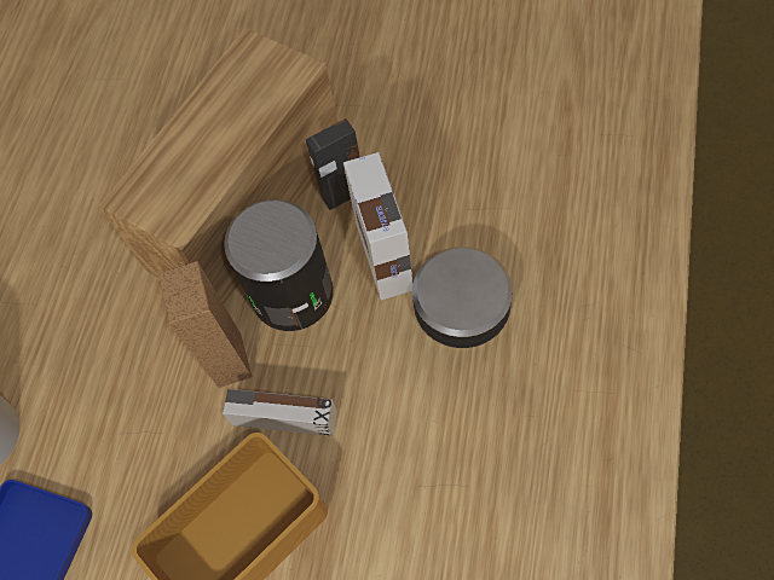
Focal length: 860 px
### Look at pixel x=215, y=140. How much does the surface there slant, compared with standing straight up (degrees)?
90°

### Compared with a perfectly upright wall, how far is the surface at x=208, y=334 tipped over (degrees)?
0°

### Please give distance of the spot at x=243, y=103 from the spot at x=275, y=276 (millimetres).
163 mm

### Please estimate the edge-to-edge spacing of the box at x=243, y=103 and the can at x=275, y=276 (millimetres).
13 mm

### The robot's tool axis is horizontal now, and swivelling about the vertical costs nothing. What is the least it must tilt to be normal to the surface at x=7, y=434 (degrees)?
4°

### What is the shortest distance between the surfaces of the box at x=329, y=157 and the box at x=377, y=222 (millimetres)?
29 mm

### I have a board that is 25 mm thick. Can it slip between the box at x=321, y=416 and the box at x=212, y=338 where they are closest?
No

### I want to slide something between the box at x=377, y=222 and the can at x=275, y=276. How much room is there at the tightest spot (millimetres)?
37 mm

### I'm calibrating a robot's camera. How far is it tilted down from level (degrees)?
64°

